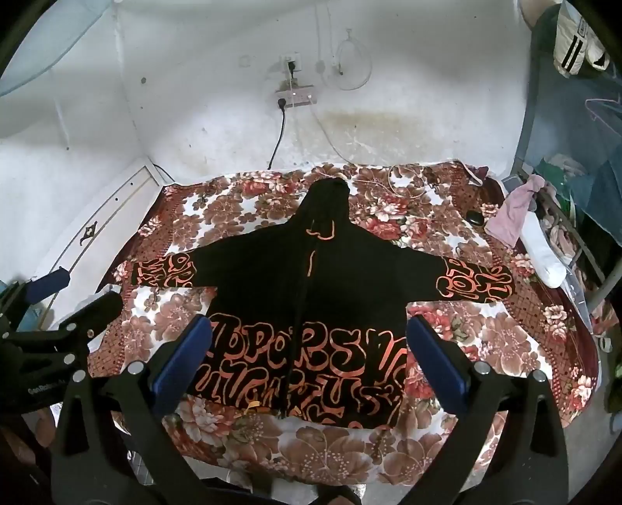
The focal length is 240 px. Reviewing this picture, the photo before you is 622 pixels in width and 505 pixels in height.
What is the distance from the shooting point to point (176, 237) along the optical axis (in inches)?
38.70

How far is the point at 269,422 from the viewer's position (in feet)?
1.486

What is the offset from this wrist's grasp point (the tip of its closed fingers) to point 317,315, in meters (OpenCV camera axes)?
(0.016, 0.142, 0.528)

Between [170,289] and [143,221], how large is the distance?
1.841 feet

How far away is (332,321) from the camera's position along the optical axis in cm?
63.7

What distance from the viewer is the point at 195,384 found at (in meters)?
0.509

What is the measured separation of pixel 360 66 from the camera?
77.9 centimetres

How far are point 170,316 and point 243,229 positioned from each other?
471 mm

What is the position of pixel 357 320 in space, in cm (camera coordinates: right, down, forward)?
(12.6, 18.8, 63.1)

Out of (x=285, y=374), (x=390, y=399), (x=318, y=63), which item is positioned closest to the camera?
(x=390, y=399)

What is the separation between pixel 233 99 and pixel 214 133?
22.6 centimetres

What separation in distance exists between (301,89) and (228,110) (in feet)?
1.265

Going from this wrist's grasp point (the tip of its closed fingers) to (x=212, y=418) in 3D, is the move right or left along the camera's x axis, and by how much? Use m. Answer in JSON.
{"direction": "left", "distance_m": 0.247}

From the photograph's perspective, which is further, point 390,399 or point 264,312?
point 264,312

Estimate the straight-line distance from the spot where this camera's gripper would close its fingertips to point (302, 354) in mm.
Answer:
492

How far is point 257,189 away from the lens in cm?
113.7

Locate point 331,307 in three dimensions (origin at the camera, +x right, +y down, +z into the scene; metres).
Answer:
(0.059, 0.160, 0.669)

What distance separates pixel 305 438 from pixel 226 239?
0.773 metres

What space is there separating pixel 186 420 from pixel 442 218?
117.6 cm

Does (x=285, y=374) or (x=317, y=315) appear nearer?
(x=285, y=374)

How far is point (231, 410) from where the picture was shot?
1.558 feet

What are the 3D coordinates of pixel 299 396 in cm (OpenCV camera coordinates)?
(-2.7, 33.5, 48.3)

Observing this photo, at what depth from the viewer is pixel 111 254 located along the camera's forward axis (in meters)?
0.868

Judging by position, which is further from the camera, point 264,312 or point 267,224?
point 267,224

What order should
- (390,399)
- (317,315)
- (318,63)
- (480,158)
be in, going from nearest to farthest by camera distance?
(390,399), (317,315), (318,63), (480,158)

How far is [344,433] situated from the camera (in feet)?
1.381

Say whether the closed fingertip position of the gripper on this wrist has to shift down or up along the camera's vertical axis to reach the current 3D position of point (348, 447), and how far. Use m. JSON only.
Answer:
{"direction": "down", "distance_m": 0.397}
